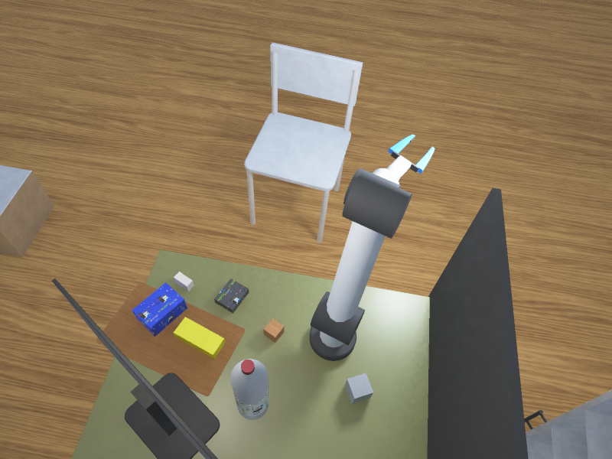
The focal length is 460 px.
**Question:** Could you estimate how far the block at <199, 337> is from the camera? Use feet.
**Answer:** Along the camera's viewing axis, the block at <199, 337> is 4.4 feet out.

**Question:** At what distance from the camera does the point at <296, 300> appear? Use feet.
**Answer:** From where the picture was taken, the point at <296, 300> is about 4.8 feet away.

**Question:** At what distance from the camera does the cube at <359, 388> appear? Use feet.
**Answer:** Along the camera's viewing axis, the cube at <359, 388> is 4.2 feet out.

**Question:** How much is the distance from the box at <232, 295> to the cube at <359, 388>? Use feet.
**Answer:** The 3D distance between the box at <232, 295> and the cube at <359, 388> comes to 1.6 feet.

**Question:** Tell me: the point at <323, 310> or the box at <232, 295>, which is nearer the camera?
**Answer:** From the camera's viewpoint, the closer of the point at <323, 310> and the box at <232, 295> is the point at <323, 310>.

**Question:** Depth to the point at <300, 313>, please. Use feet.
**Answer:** Looking through the camera, the point at <300, 313> is about 4.7 feet away.

